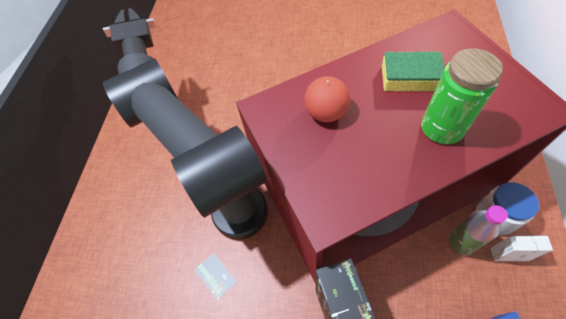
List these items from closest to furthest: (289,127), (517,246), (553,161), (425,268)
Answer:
(289,127) → (517,246) → (425,268) → (553,161)

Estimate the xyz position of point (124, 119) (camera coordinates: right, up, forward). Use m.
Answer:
(-0.296, 0.075, 0.644)

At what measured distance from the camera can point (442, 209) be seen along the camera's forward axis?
30.49 inches

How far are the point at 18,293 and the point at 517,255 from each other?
1.03 m

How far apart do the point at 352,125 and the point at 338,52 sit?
531 millimetres

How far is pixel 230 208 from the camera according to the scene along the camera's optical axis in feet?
2.27

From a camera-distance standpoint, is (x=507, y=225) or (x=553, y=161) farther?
(x=553, y=161)

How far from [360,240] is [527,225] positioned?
14.40 inches

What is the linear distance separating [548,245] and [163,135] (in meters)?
0.72

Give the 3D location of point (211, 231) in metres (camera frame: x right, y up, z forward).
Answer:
(-0.168, -0.169, 0.805)

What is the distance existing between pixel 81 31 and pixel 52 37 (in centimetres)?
10.3

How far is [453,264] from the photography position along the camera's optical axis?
28.55 inches

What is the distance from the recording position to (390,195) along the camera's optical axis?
528mm

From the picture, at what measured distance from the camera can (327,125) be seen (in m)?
0.60

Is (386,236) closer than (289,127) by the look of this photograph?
No

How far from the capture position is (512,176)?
756 millimetres

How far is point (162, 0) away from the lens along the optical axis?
125.6 centimetres

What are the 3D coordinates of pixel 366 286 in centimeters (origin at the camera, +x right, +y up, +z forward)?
(17.3, -26.4, 71.8)

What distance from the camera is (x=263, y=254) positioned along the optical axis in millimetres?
769

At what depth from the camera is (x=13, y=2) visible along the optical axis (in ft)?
6.84

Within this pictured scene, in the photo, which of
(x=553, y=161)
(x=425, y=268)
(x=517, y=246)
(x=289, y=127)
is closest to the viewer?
(x=289, y=127)

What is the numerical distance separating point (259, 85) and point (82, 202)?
566 millimetres
